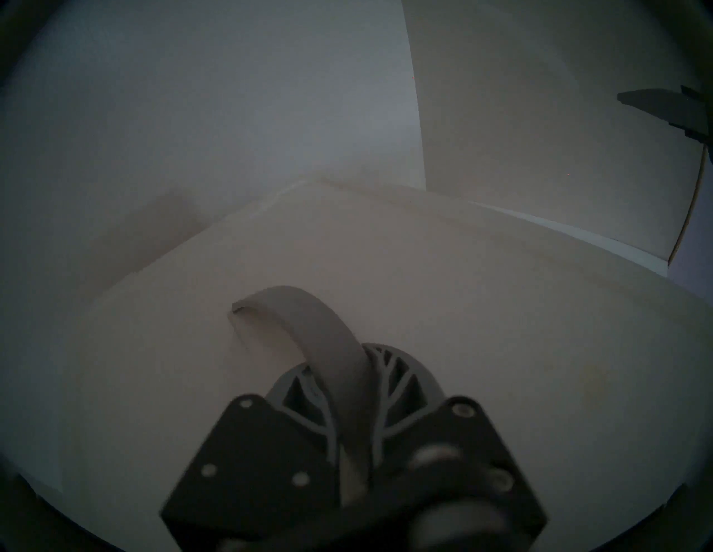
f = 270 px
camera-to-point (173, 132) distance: 27.4 centimetres.
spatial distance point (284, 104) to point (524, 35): 38.2 centimetres.
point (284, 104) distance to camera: 35.3 centimetres.
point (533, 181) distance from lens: 48.1 centimetres.
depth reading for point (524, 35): 32.7 centimetres.
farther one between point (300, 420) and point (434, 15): Point (434, 15).
